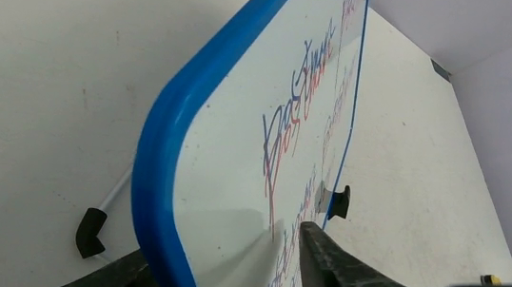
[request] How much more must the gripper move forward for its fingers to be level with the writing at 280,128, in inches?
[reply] about 0.4 inches
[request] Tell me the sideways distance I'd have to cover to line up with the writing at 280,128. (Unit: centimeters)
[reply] right by 1.2 centimeters
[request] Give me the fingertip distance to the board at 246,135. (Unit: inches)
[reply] about 2.5 inches
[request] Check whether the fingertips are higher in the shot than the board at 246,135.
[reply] no
